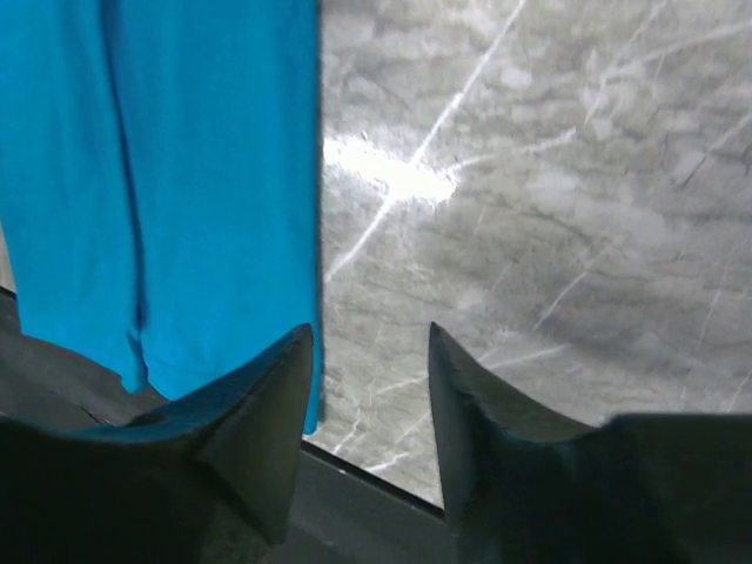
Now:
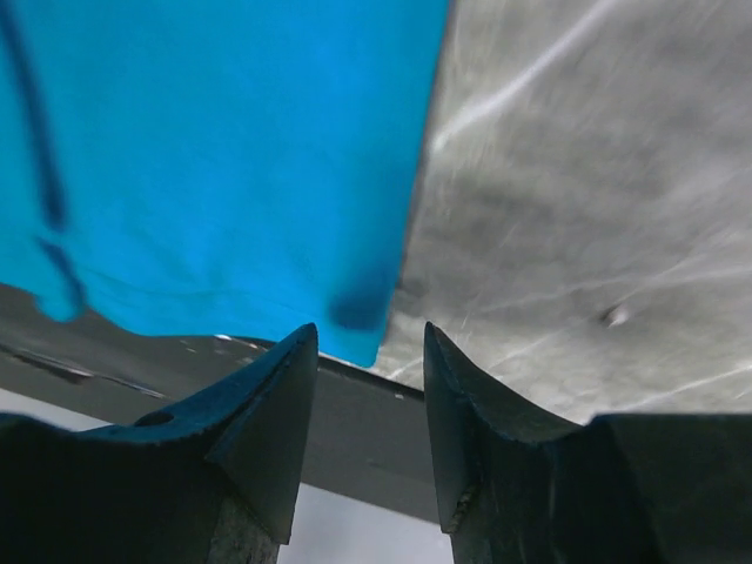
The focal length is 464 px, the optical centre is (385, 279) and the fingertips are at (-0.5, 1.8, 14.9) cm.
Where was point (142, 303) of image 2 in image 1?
[175, 378]
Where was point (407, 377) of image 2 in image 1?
[345, 453]
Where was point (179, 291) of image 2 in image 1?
[197, 370]
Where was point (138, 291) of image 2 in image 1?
[173, 369]
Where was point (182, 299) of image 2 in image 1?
[198, 374]
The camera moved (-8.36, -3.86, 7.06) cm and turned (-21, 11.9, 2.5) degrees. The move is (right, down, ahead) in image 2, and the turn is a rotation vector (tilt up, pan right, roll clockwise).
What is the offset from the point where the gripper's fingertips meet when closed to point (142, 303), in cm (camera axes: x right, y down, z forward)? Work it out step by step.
Same point in image 1: (175, 378)
Lens distortion: small
Corrected for the turn = (175, 378) rotated by (21, -11.9, -2.5) degrees = (50, 219)
Parallax in x = 50 - 142 = -92 px
Pixels from centre = 50 - 385 = -335 px
Depth = (focal length · move right - pixels from centre · move ahead) / parallax = (464 · (-8.36) - (-335) · 7.06) / (-92) = (-3879.04 - (-2365.1)) / (-92) = -1513.94 / (-92) = 16.5 cm
Right of the camera = (x - centre x) · depth / focal length = (142 - 385) · 16.5 / 464 = -8.6 cm
Down from the camera = (y - centre y) · depth / focal length = (303 - 279) · 16.5 / 464 = 0.9 cm
Offset = (right, down, depth) - fingertips = (-8.6, 0.9, 16.5) - (-0.5, 1.8, 14.9) = (-8.1, -0.9, 1.6) cm
Between the fingers? no
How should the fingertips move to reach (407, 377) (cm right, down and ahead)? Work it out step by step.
Same point in image 1: (345, 453)
Lens distortion: small
Corrected for the turn = (345, 453) rotated by (21, -11.9, -2.5) degrees = (254, 281)
Parallax in x = 254 - 407 = -153 px
Pixels from centre = 254 - 385 = -131 px
Depth = (focal length · move right - pixels from centre · move ahead) / parallax = (464 · (-8.36) - (-131) · 7.06) / (-153) = (-3879.04 - (-924.86)) / (-153) = -2954.18 / (-153) = 19.3 cm
Right of the camera = (x - centre x) · depth / focal length = (407 - 385) · 19.3 / 464 = 0.9 cm
Down from the camera = (y - centre y) · depth / focal length = (377 - 279) · 19.3 / 464 = 4.1 cm
Offset = (right, down, depth) - fingertips = (0.9, 4.1, 19.3) - (-0.5, 1.8, 14.9) = (1.4, 2.3, 4.4) cm
Between the fingers? no
